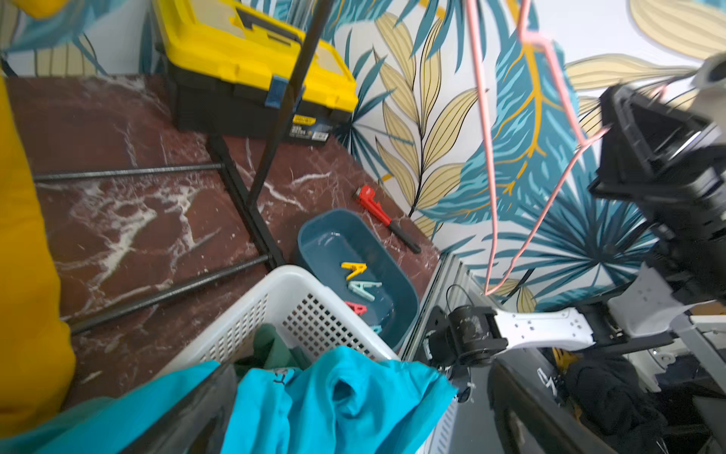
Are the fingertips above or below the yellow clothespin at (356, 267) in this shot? The fingertips appear below the yellow clothespin at (356, 267) in the shot.
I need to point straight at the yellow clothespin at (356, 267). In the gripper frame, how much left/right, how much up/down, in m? You'd move 0.01 metres to the left and 0.21 metres down.
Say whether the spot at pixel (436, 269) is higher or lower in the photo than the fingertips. In the photo, the spot at pixel (436, 269) appears higher than the fingertips.
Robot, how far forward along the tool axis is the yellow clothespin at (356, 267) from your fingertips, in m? 0.36 metres.
